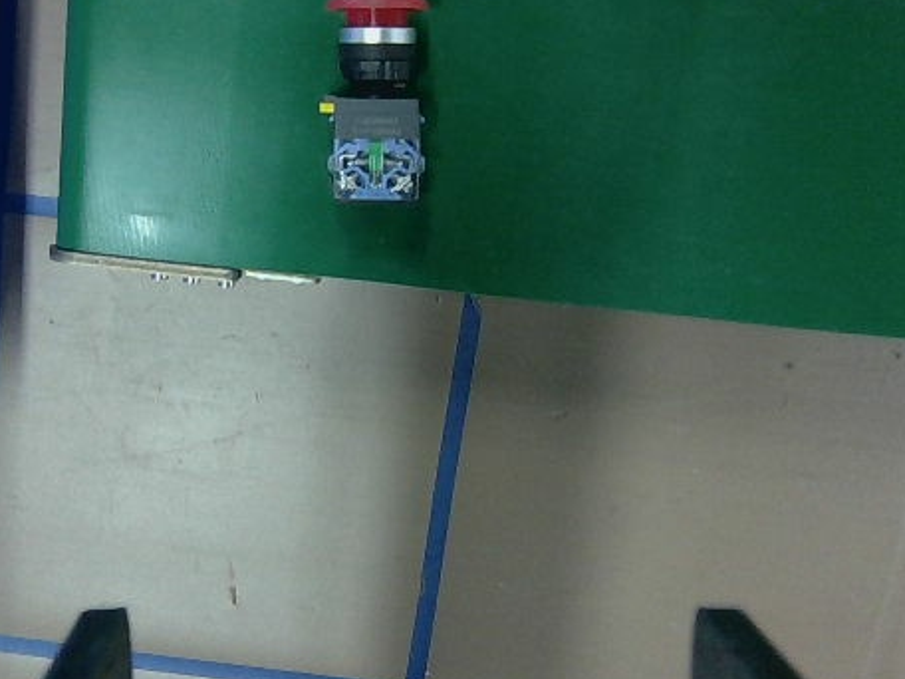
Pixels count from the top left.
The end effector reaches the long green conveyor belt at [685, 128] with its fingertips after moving 122 millimetres to the right, 101 millimetres up and 227 millimetres forward.
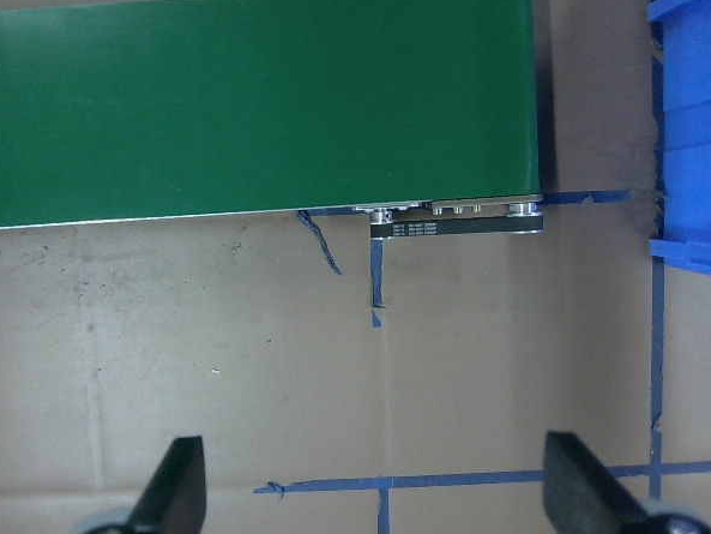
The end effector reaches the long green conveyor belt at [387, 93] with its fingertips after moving 28 millimetres to the right, 138 millimetres up and 246 millimetres forward.
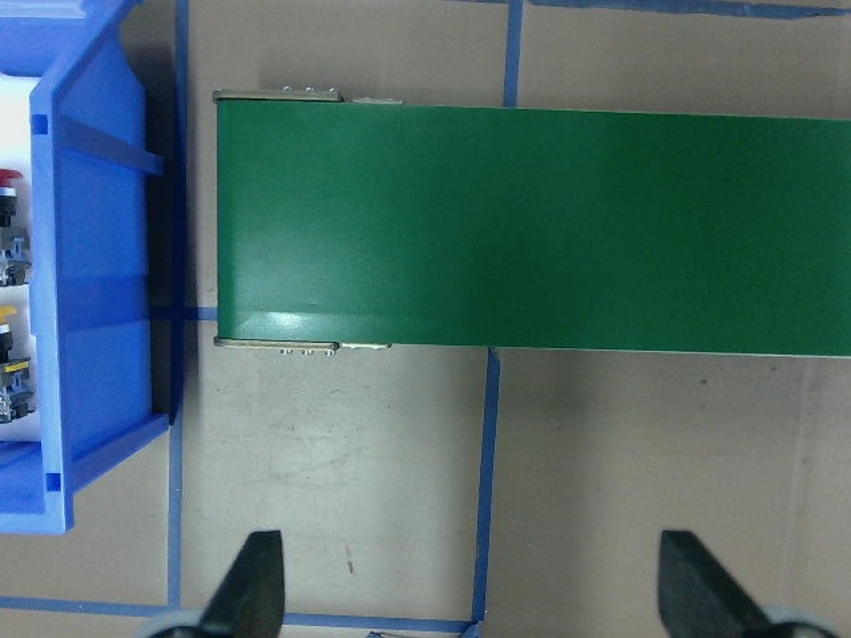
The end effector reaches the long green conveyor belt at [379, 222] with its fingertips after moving 46 millimetres to the left, 93 millimetres up and 243 millimetres forward.
